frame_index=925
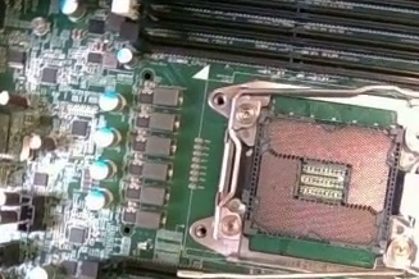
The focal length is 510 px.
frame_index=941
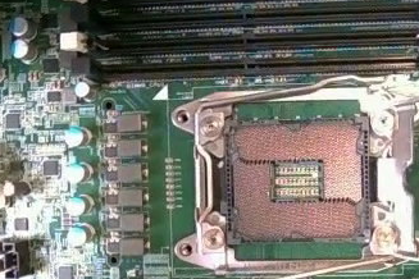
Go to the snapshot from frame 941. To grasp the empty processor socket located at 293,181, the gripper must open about 5.8 cm.
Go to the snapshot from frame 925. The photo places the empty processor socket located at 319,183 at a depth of 21.0 cm.
